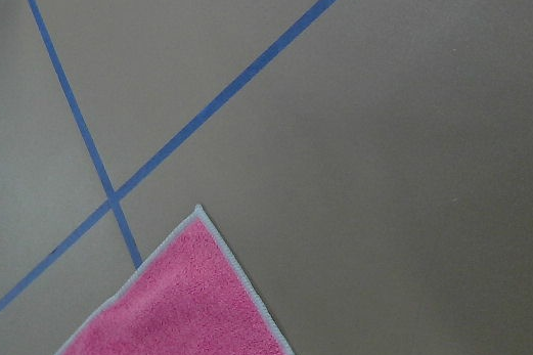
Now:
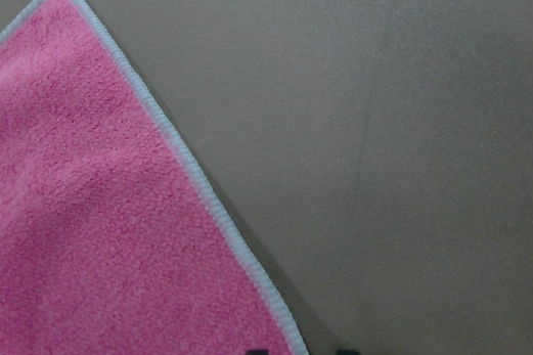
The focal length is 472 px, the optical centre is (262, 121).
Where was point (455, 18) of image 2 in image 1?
[461, 309]
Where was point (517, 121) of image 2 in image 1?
out of view
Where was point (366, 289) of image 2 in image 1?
out of view
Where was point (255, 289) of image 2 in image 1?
out of view
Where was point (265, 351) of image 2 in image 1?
out of view
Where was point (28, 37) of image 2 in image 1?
[181, 249]
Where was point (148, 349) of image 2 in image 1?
out of view
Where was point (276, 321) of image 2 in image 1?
out of view
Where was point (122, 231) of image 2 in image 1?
out of view
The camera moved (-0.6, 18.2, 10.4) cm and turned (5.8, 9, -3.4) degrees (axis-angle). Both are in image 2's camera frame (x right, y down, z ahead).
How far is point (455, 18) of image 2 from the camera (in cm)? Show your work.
In image 1: (461, 309)
Lens distortion: small
Corrected for the turn = (461, 309) rotated by (-5.8, -9, 3.4) degrees = (373, 365)
Shift in y = 365 - 18 = 347 px
Pixels from centre = 365 - 121 = 244 px
Depth = (focal length * move down - pixels from centre * move ahead) / shift = (472 * 18.2 - 244 * 10.4) / 347 = (8590.4 - 2537.6) / 347 = 6052.8 / 347 = 17.4 cm
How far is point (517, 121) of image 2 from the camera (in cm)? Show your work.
In image 1: out of view, so can't triangulate
Depth by eye ≈ 15.8 cm
